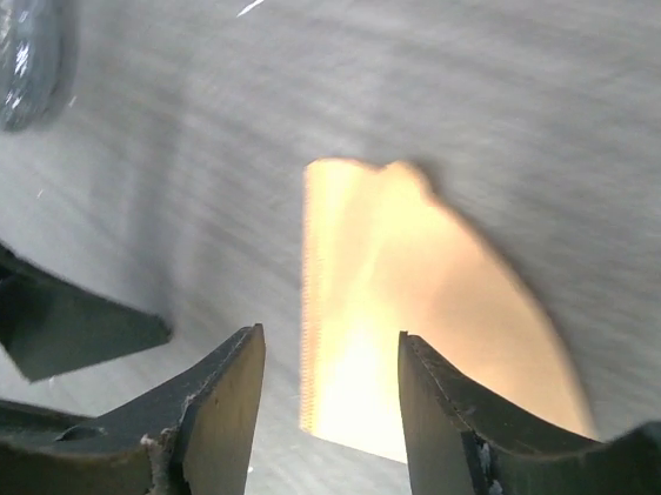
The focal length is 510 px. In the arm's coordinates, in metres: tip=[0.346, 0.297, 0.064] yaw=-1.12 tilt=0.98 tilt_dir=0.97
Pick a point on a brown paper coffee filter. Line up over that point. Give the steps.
Brown paper coffee filter: at (406, 273)
Going straight down, the gripper lands at: (407, 321)
Offset right in the picture ≈ 0.000 m
Offset up in the picture ≈ 0.018 m
Picture right, in the arm's axes = (cos(yaw), sin(yaw)) = (cos(-1.12), sin(-1.12)) = (0.436, -0.900)
Picture up, in the arm's axes = (-sin(yaw), cos(yaw)) = (0.900, 0.436)
Move = offset right × picture right + offset up × picture up = 0.000 × (0.436, -0.900) + 0.018 × (0.900, 0.436) = (0.016, 0.008) m
Goal = tip + move = (0.346, 0.297) + (0.016, 0.008) = (0.362, 0.305) m
Distance to move = √(0.016² + 0.008²) = 0.018 m
Lined up before the move (within 0.02 m)? 0.018 < 0.02, so yes
